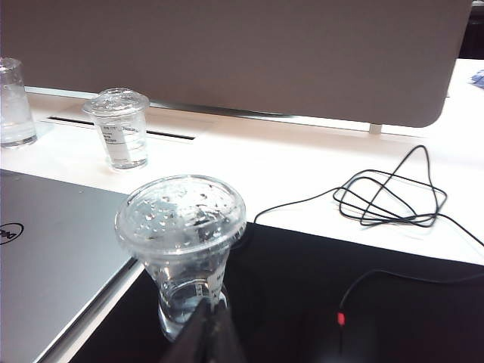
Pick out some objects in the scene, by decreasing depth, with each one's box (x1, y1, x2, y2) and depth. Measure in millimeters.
clear drinking glass: [0, 57, 37, 147], 630 mm
silver laptop: [2, 0, 472, 127], 576 mm
clear plastic cup: [82, 88, 149, 169], 496 mm
black cable: [253, 145, 484, 354], 452 mm
silver laptop: [0, 170, 132, 363], 372 mm
black mat: [72, 225, 484, 363], 335 mm
clear drinking glass: [115, 175, 246, 341], 224 mm

